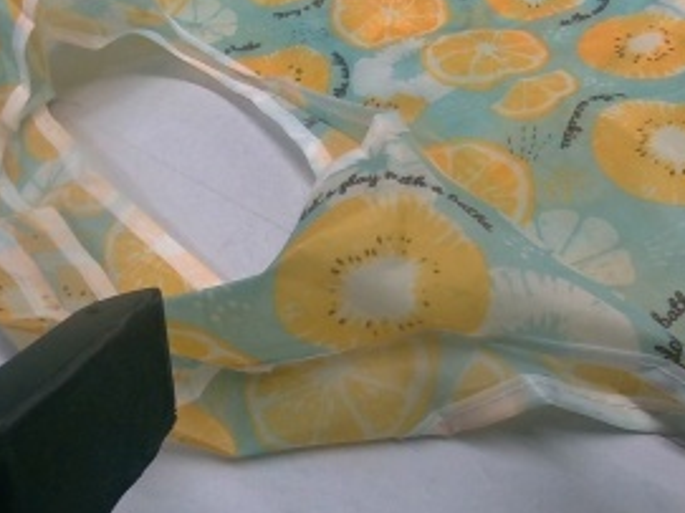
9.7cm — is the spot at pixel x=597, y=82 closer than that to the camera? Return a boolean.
False
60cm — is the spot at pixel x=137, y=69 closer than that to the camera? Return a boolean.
True
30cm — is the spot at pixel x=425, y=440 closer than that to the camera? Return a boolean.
True
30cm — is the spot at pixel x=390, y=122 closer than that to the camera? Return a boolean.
True
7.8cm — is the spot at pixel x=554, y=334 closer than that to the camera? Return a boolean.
False
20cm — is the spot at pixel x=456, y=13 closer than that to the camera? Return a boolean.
False
